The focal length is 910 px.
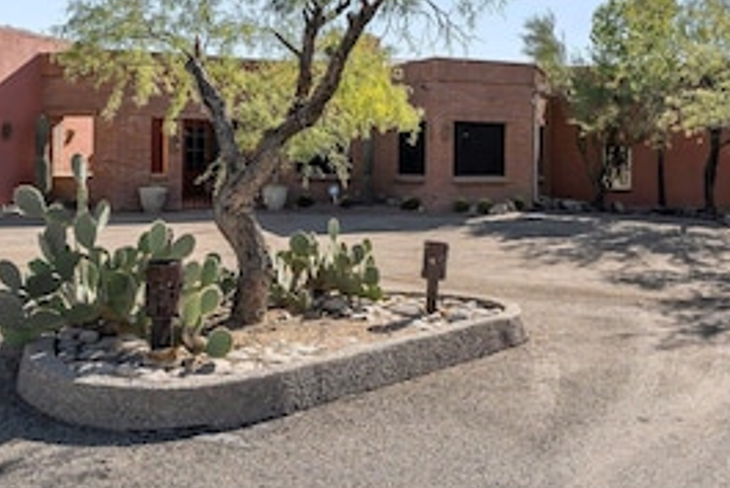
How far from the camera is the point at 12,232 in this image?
1795 cm

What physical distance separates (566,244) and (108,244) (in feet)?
26.8

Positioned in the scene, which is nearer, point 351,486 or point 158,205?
point 351,486

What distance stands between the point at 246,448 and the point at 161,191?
1818 centimetres

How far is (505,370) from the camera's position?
24.2 ft

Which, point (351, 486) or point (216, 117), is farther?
point (216, 117)

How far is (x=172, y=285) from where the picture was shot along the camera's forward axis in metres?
6.42

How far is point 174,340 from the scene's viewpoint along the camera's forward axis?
21.8 ft

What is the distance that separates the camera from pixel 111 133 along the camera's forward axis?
23.2 metres

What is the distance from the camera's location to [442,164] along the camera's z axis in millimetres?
23727

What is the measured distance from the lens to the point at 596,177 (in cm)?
2558

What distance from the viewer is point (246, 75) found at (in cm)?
968

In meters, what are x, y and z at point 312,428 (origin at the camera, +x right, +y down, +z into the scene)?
(-0.32, 1.17, 5.90)

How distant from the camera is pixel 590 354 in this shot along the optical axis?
8015 mm

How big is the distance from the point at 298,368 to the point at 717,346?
428 cm

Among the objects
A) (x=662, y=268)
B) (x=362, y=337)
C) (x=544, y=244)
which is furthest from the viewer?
(x=544, y=244)

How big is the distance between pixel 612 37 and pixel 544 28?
2.67m

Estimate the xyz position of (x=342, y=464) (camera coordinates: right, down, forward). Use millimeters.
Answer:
(-116, 1249, 5274)

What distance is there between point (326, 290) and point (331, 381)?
2.58m

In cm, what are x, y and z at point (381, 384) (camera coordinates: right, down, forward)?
(14, 104, 686)

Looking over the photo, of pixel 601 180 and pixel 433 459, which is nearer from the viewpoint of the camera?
pixel 433 459

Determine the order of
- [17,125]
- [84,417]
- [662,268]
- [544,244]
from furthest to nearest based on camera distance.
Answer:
[17,125], [544,244], [662,268], [84,417]

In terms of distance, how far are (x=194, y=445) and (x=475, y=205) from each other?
18.4 metres
